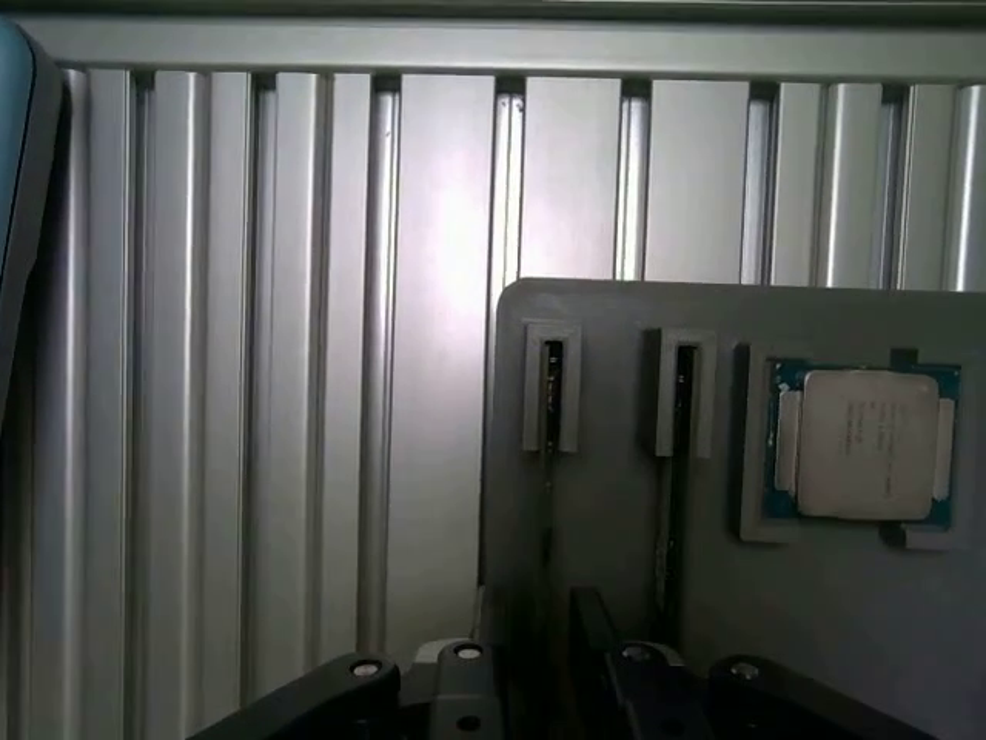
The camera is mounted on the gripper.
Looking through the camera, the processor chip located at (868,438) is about 0.168m away.
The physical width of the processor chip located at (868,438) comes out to 0.038m.
